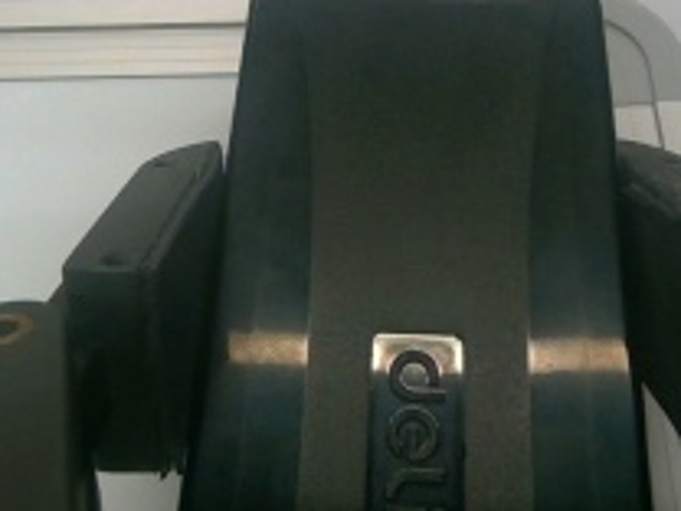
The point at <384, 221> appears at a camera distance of 0.08 m.
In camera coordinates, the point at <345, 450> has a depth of 0.07 m.
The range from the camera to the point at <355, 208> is 0.08 m.
